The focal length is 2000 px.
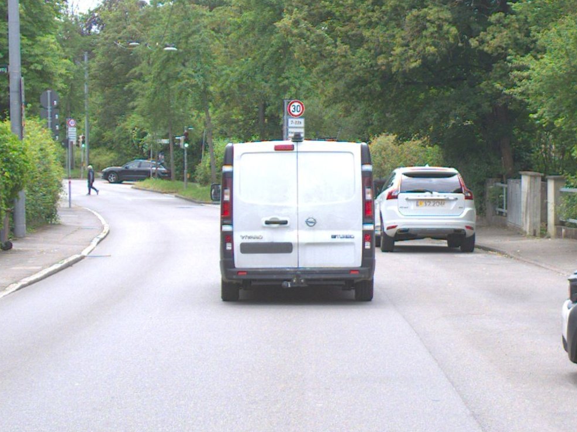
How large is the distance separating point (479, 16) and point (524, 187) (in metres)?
4.60

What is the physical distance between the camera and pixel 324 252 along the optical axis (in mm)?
22985

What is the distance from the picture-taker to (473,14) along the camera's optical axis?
4908cm

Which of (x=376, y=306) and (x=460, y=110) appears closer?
(x=376, y=306)

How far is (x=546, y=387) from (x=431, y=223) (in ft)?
79.2

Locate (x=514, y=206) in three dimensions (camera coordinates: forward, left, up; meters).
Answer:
(51.65, -5.83, 0.24)

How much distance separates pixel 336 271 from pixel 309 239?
49cm

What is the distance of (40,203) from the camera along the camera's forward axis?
47575 mm

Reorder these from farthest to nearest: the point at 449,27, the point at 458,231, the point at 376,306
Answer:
1. the point at 449,27
2. the point at 458,231
3. the point at 376,306

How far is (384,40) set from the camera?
50.3m

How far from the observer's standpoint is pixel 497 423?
12.5 metres

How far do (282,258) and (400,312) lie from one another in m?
1.59

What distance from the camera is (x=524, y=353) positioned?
17.2m

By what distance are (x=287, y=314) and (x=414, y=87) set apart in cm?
3072

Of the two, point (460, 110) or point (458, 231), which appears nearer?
point (458, 231)

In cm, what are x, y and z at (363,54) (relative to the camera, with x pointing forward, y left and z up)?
(4986, -188, 400)

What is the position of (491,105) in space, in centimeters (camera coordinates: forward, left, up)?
(5039, -511, 277)

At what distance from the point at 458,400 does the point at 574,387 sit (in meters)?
1.13

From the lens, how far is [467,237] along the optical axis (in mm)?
39287

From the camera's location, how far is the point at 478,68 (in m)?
52.4

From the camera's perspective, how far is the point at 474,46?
51.2 meters

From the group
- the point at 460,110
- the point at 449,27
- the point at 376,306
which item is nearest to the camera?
the point at 376,306
